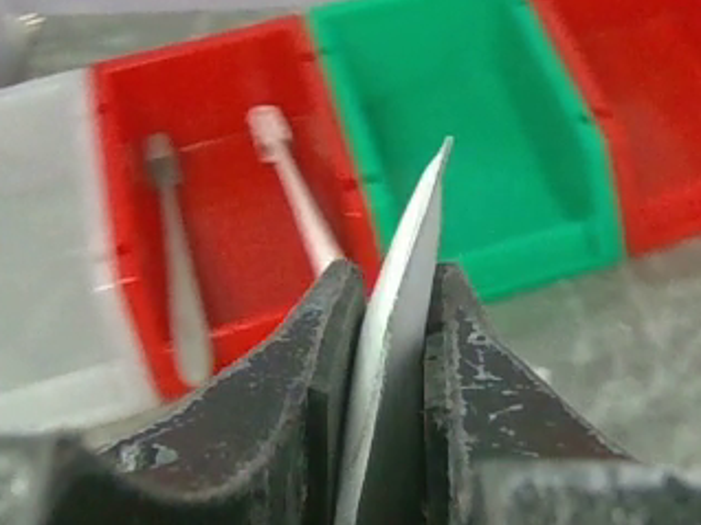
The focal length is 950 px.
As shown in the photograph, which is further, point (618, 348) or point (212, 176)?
point (212, 176)

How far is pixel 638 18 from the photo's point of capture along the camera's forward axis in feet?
1.87

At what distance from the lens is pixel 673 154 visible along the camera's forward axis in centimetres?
53.5

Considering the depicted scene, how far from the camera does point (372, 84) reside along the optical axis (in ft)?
1.84

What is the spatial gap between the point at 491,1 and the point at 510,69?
0.04m

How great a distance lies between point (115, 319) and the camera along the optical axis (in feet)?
1.49

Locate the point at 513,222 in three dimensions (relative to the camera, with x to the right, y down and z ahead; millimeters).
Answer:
(92, -23, 525)

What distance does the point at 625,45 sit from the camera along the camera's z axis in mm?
576

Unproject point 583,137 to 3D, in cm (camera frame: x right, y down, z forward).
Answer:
(11.6, -6.2, 45.7)

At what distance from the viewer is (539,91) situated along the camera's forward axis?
503mm

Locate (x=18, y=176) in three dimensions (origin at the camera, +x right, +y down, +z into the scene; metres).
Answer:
(-0.189, -0.051, 0.561)

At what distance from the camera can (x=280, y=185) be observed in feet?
1.83

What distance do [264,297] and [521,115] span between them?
183 millimetres

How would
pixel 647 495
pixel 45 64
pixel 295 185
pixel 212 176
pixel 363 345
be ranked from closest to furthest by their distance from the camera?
pixel 647 495 → pixel 363 345 → pixel 295 185 → pixel 212 176 → pixel 45 64

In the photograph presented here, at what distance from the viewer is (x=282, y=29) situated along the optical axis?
516 mm

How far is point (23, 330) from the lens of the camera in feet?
1.74

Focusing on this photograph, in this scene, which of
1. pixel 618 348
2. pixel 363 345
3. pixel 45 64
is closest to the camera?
pixel 363 345

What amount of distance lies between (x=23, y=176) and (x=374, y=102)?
0.682 ft

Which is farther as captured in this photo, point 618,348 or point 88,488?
point 618,348

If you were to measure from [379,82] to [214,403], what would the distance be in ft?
1.58

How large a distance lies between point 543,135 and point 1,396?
1.004ft

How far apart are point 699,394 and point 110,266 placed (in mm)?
291

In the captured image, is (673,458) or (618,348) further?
(618,348)
